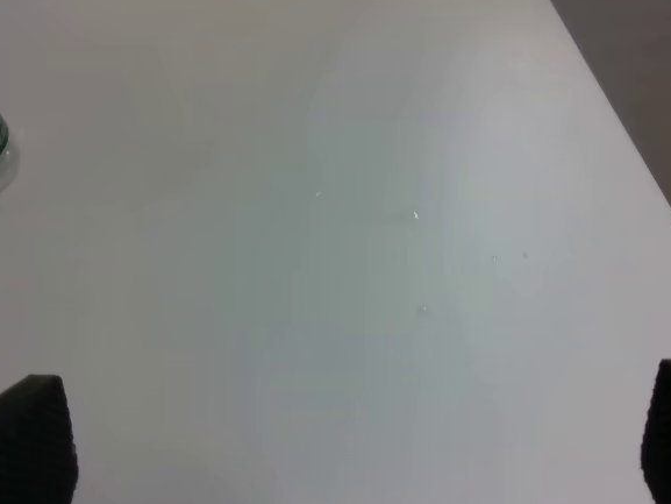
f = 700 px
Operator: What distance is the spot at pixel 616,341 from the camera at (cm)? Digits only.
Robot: 38.2
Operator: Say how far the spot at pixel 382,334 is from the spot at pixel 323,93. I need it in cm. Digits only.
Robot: 20.6
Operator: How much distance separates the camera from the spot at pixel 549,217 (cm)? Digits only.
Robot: 43.7
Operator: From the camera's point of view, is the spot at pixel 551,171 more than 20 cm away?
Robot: yes
